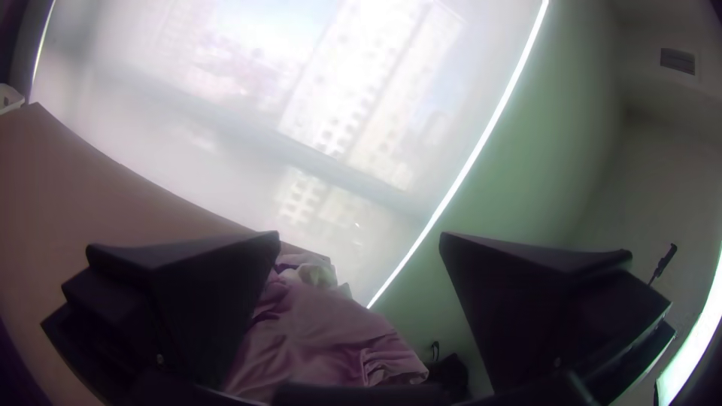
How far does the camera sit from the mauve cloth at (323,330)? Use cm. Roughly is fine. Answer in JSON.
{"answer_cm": 25}
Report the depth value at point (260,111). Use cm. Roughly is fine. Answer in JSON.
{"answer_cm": 63}
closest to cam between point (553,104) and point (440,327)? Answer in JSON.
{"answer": "point (553,104)"}
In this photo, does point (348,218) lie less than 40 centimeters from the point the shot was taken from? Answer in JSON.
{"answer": false}
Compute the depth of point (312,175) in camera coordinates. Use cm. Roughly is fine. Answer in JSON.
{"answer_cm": 72}
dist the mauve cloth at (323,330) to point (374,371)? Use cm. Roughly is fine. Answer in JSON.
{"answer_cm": 8}
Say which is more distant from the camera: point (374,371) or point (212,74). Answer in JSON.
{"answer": "point (212,74)"}
